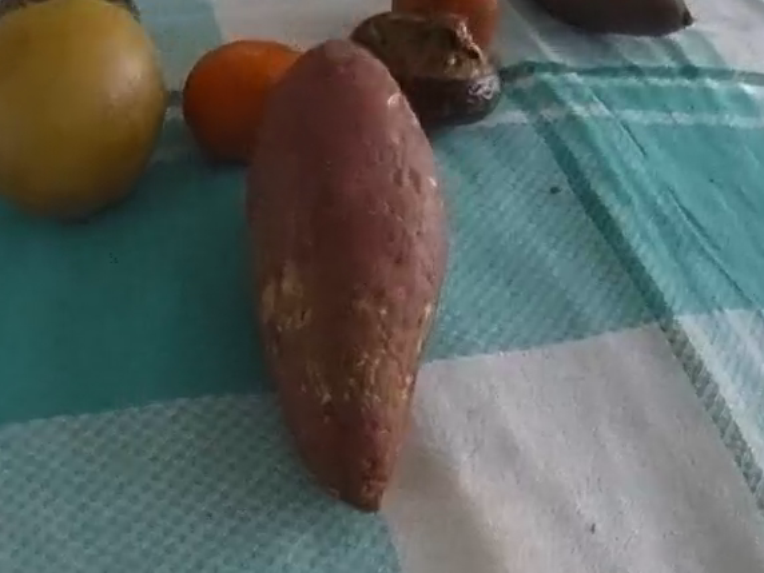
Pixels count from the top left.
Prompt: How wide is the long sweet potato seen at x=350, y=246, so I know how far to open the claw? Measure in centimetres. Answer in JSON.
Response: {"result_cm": 3.6}

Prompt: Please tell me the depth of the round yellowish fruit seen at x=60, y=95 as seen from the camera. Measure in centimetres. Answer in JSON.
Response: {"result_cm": 15.4}

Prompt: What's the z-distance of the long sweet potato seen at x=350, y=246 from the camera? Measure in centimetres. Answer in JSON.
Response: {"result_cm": 14.7}

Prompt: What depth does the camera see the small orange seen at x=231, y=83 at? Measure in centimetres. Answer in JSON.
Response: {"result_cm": 18.4}

